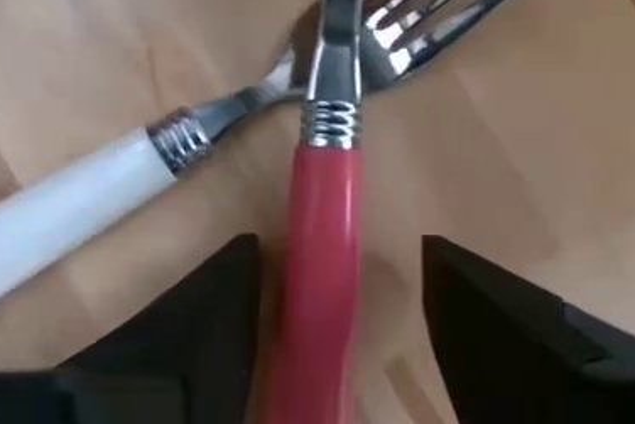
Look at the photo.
Operator: Suppose the picture is spun 180°: on which side of the red-handled fork at column 323, row 218 does the white-handled fork at column 0, row 254 land, right or left? Return JSON.
Robot: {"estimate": "right"}
Operator: Should someone who says the white-handled fork at column 0, row 254 appears left of the gripper in the wrist camera view be corrected? Return JSON.
Robot: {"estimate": "no"}
